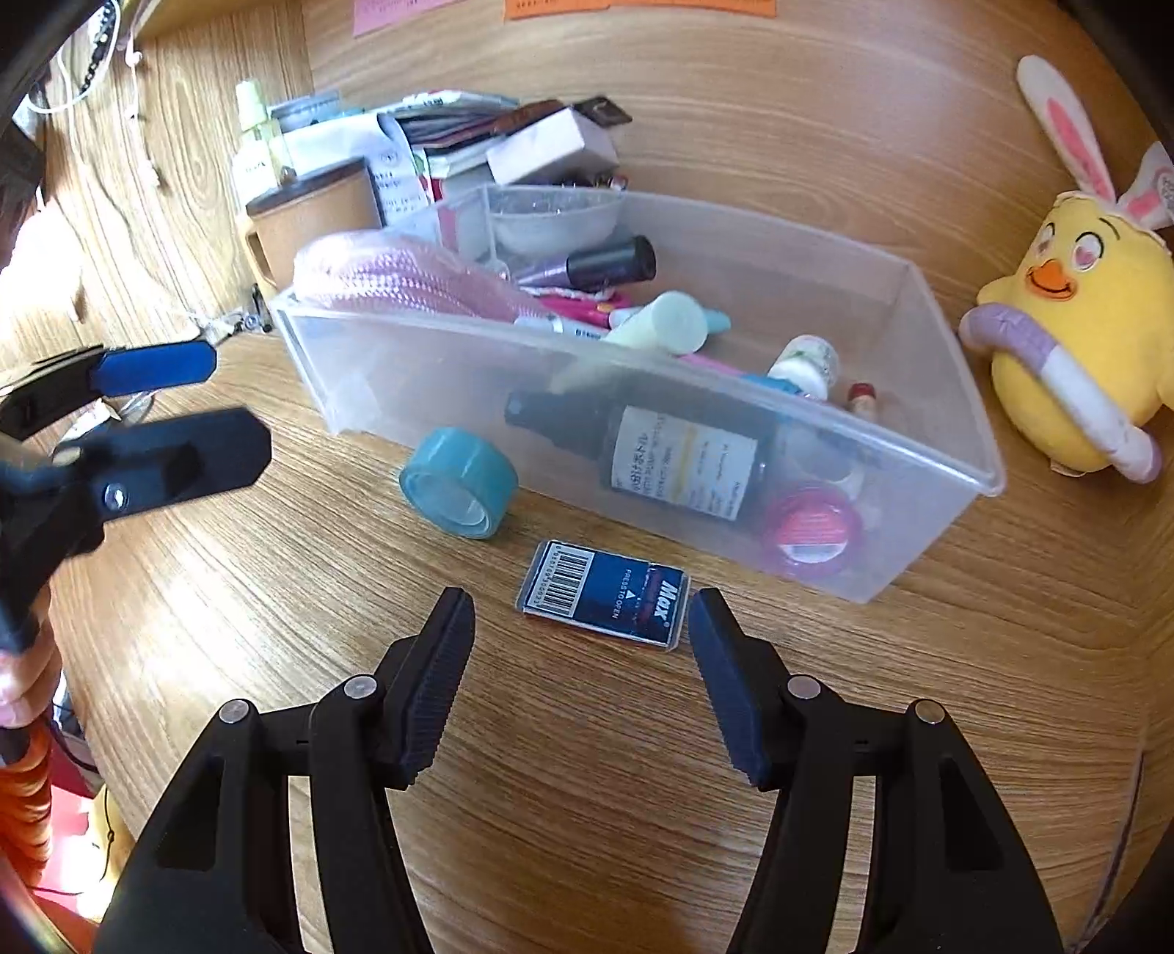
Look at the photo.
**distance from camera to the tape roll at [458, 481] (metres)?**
0.138 m

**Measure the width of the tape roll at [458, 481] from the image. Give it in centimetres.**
3.6 cm

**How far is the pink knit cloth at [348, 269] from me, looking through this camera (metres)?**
0.116 m

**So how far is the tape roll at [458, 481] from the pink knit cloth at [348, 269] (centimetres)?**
7.7 cm

